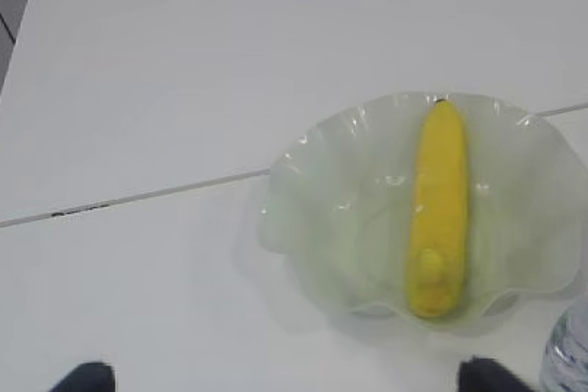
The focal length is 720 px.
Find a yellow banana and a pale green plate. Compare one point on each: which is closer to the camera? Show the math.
Yellow banana: at (439, 194), depth ≈ 48.5 cm
Pale green plate: at (339, 194), depth ≈ 54.0 cm
Comparison: 48.5 < 54.0
Closer to the camera: yellow banana
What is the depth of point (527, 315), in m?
0.459
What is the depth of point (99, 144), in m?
0.668
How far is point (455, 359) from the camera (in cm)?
44.7
